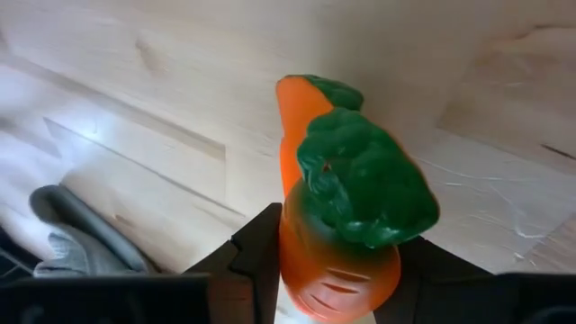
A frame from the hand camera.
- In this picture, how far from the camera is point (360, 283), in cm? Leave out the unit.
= 6.7
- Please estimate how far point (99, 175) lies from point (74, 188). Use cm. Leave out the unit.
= 6.4
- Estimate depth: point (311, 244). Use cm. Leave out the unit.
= 7.1
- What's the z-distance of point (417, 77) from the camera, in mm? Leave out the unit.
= 104
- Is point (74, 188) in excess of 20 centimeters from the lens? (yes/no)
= Yes
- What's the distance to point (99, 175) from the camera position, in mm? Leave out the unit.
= 243
